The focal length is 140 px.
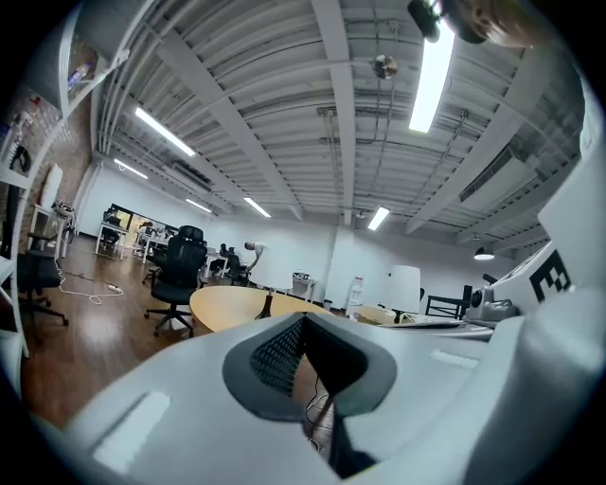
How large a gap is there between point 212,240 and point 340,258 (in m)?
5.382

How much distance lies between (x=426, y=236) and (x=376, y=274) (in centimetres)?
204.4

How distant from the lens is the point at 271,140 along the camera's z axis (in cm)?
215.4

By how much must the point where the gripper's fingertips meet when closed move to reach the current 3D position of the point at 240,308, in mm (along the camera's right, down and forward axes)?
(-359, 331, 625)

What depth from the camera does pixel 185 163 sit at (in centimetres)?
292.6

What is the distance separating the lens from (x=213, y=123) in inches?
70.82

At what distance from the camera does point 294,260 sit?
15.491 ft

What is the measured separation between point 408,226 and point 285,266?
4415 mm

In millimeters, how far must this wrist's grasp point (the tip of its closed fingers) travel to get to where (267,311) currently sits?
641

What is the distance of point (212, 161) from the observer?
2.913 meters

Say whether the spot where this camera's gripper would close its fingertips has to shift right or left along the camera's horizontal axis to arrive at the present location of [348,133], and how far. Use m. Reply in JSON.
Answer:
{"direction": "right", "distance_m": 0.548}

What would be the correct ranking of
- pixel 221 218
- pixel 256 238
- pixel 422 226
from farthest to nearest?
pixel 221 218
pixel 256 238
pixel 422 226

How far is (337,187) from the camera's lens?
10.156 ft

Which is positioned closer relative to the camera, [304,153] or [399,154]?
[399,154]

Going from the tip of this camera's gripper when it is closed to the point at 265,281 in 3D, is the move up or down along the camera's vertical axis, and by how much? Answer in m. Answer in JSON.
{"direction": "down", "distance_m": 0.122}

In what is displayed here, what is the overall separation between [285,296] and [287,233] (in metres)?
3.710

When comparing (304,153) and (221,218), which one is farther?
(221,218)

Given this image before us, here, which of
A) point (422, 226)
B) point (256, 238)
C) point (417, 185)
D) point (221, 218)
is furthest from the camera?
point (221, 218)

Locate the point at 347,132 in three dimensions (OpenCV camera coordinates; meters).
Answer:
(0.543, -1.275, 1.377)

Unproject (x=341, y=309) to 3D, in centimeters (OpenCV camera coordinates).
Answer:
(117.9, 201.1, 388.8)

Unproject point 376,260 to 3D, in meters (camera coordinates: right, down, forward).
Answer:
(2.264, 0.566, 3.991)

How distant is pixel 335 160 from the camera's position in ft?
7.577

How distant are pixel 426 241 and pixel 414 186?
236.9 cm

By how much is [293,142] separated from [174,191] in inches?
181.47

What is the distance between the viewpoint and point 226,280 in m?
4.271

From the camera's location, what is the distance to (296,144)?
84.89 inches

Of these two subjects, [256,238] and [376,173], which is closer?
[376,173]
